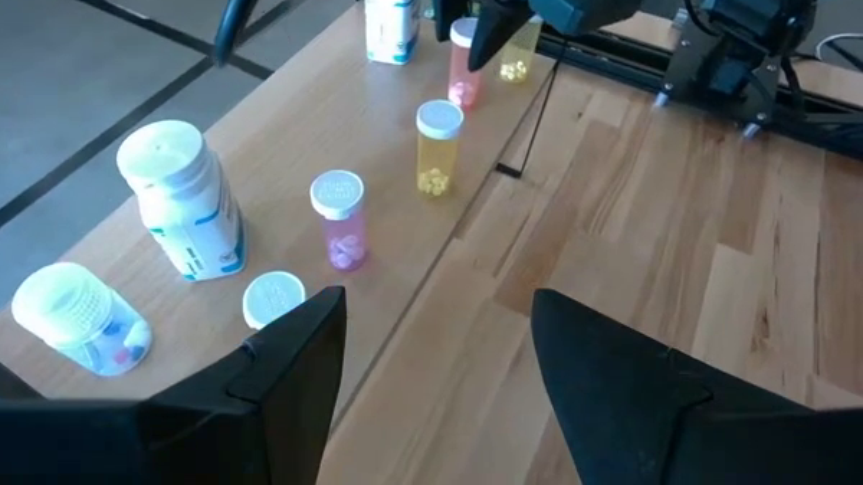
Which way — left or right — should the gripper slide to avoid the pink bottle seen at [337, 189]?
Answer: Right.
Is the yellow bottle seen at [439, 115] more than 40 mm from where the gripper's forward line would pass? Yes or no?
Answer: No.
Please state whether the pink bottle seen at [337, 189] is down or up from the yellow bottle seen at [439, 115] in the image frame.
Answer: Down.
